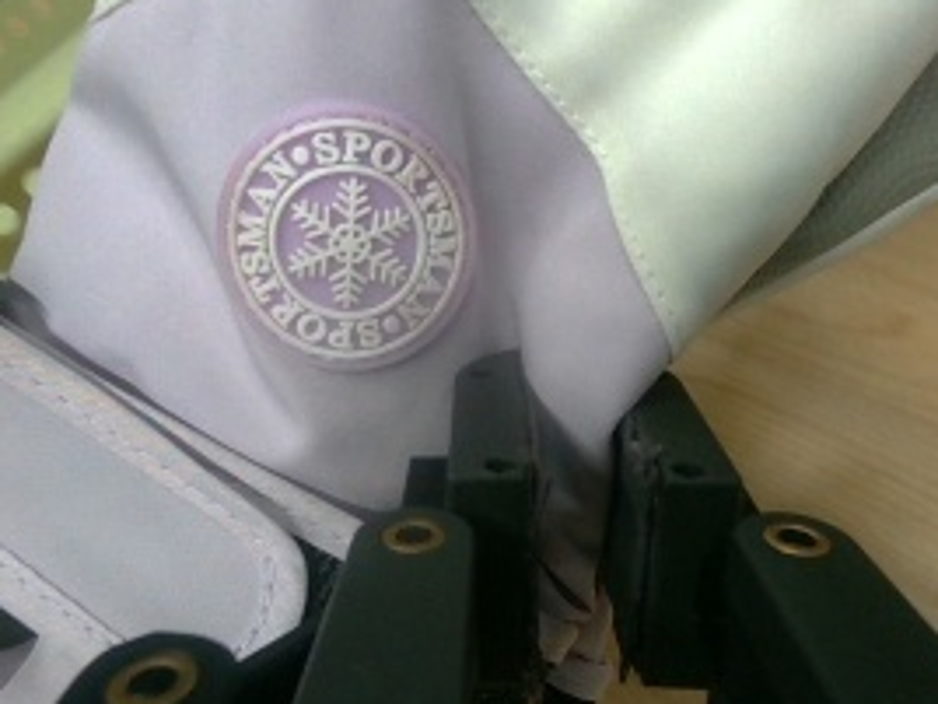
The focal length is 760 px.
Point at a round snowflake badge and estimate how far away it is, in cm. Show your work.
Position in the image: (348, 236)
Endpoints: (277, 135), (412, 339)
Span in pixels = √((412 - 277)² + (339 - 135)²) = 245 px
Actual span ≈ 2.8 cm
Depth = focal length × actual span / span in pixels = 760 × 2.8 / 245 = 8.7 cm
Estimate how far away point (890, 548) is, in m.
0.18
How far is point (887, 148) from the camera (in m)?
0.10
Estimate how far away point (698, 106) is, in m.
0.09
